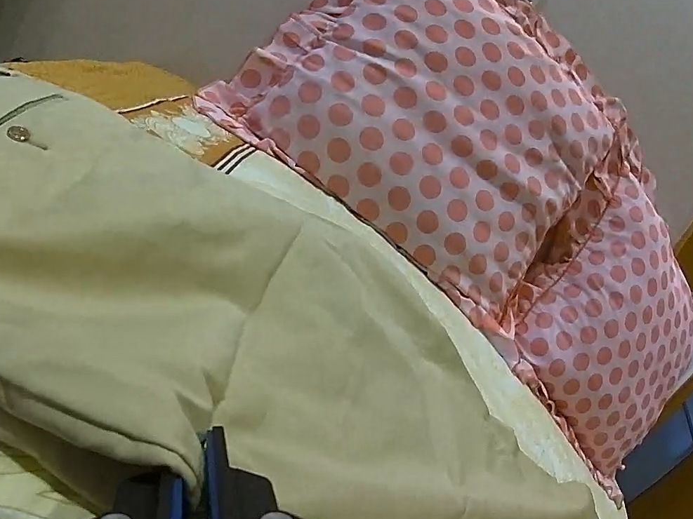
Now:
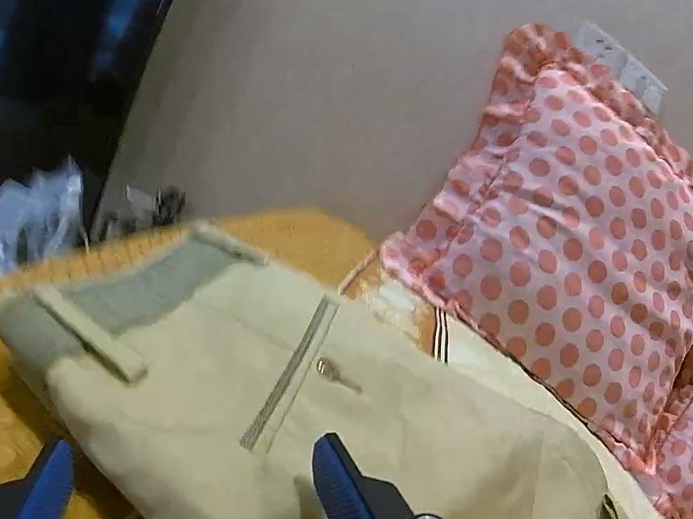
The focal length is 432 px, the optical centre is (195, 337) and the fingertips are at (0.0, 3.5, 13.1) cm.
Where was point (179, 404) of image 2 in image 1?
out of view
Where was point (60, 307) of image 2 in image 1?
out of view
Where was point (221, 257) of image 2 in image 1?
out of view
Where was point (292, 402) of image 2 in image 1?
out of view
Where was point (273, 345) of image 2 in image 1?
out of view
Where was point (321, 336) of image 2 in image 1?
[26, 115]
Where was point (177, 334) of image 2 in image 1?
out of view
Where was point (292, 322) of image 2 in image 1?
[1, 107]
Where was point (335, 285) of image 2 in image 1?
[115, 107]
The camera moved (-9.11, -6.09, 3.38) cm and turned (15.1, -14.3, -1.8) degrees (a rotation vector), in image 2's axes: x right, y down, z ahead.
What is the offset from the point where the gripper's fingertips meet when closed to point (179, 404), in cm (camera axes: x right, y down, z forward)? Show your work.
Same point in image 1: out of view, so can't triangulate
Depth ≈ 13.4 cm
Right of the camera = (x − centre x) × depth / focal length = (179 − 195) × 13.4 / 432 = -0.5 cm
Down from the camera = (y − centre y) × depth / focal length = (404 − 337) × 13.4 / 432 = 2.1 cm
From the fingertips = (right, down, depth) − fingertips = (-0.5, 2.1, 13.4) − (0.0, 3.5, 13.1) = (-0.5, -1.4, 0.3) cm
Between the fingers? maybe
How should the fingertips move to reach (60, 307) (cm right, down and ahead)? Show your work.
Same point in image 1: out of view, so can't triangulate
Depth ≈ 14.0 cm
Right of the camera = (x − centre x) × depth / focal length = (60 − 195) × 14.0 / 432 = -4.4 cm
Down from the camera = (y − centre y) × depth / focal length = (307 − 337) × 14.0 / 432 = -1.0 cm
From the fingertips = (right, down, depth) − fingertips = (-4.4, -1.0, 14.0) − (0.0, 3.5, 13.1) = (-4.4, -4.5, 0.9) cm
Between the fingers? no
